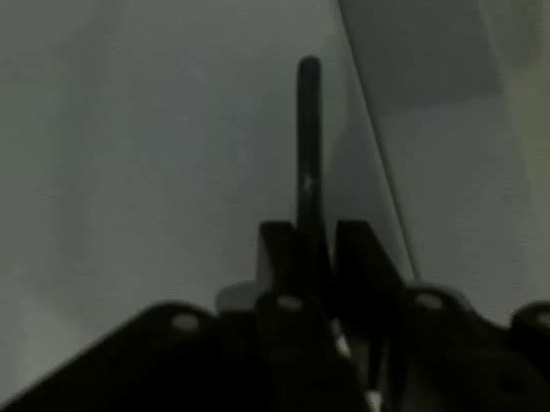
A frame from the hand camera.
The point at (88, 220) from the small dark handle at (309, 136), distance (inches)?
Estimated: 2.7 in.
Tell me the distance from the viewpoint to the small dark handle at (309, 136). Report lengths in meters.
Estimated at 0.185 m.
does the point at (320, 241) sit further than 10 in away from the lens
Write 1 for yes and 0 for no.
0
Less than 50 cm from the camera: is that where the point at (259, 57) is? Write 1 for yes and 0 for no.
1
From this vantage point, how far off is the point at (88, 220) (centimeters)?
It's about 20.6 cm away.
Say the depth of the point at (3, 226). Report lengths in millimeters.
Maybe 210 mm.
